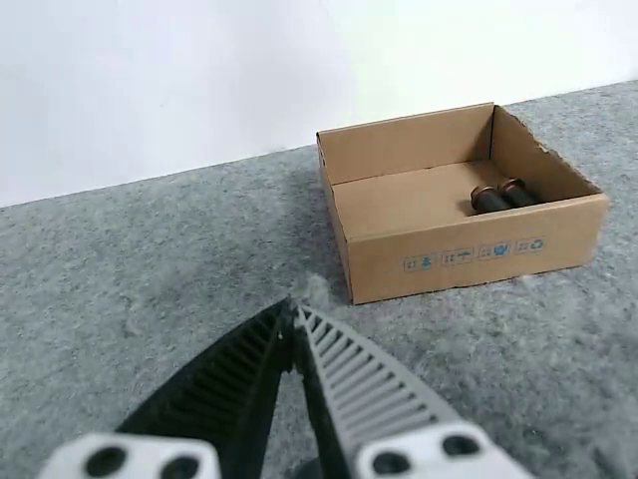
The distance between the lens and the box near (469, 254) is 264mm.
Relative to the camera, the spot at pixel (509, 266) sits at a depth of 274mm.
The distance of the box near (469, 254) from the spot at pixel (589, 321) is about 73mm.
